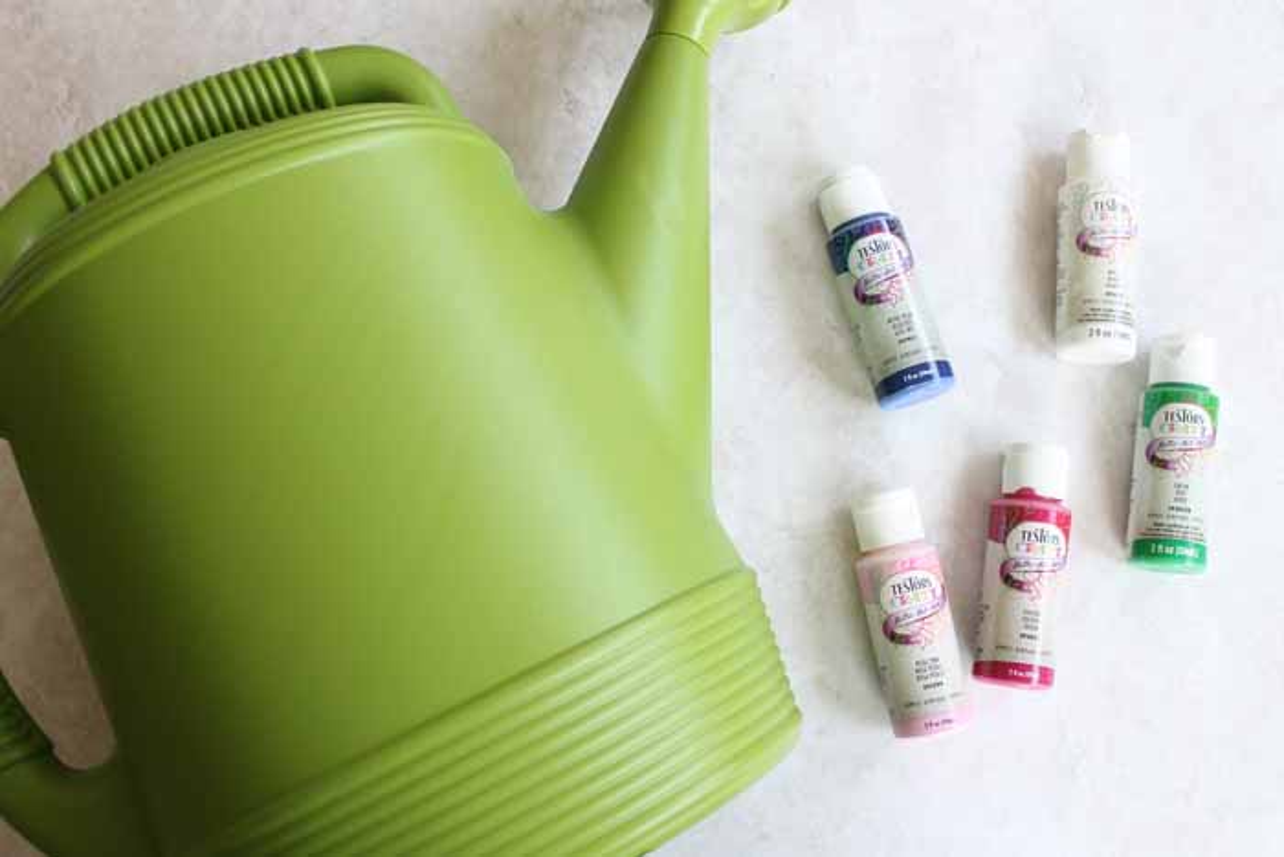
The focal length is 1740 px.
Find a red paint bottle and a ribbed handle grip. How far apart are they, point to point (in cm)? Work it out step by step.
Red paint bottle: pixel (1024, 569), depth ≈ 77.7 cm
Ribbed handle grip: pixel (188, 123), depth ≈ 65.5 cm
Difference across the image ≈ 38.6 cm
Depth difference = 77.7 − 65.5 = 12.2 cm
Distance = √(difference across the image² + depth difference²) = √(38.6² + 12.2²) = 40.5 cm
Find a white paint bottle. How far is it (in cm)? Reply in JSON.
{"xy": [1095, 252], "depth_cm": 78.7}
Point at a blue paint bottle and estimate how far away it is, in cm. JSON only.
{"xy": [883, 292], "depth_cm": 78.3}
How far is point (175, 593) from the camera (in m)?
0.616
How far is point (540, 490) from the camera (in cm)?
62.5
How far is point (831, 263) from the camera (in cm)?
80.3
